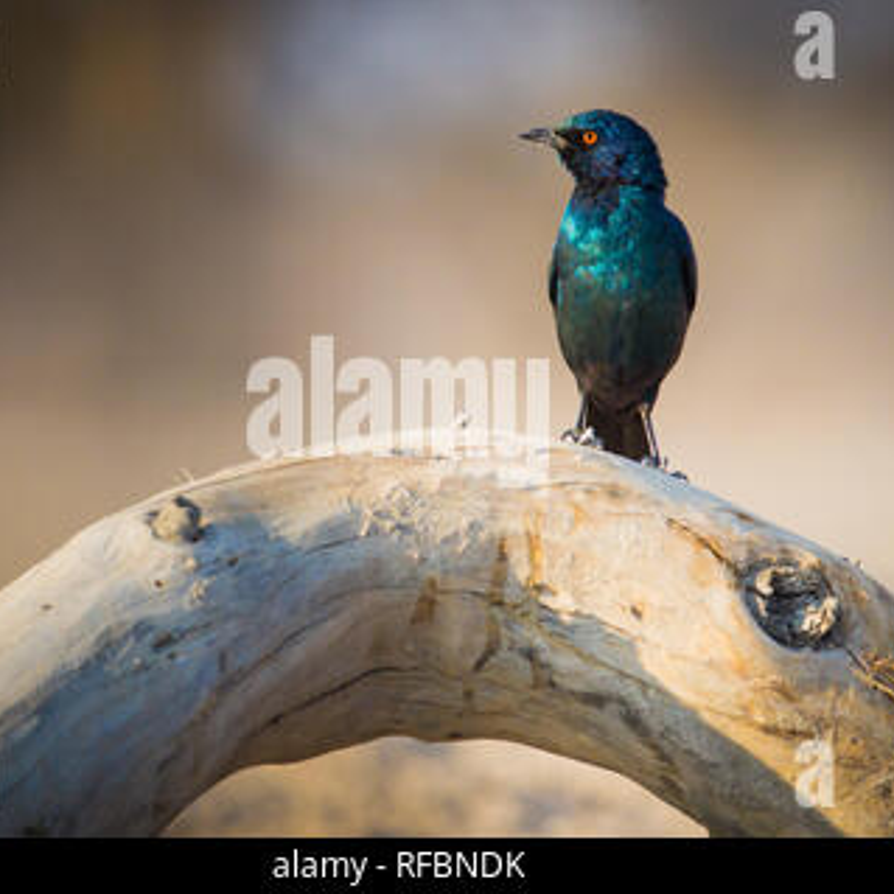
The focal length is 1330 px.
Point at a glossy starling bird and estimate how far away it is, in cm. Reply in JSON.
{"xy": [617, 278], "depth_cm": 60.8}
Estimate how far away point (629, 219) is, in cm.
60.3
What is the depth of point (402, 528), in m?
0.41
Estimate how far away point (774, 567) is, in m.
0.41
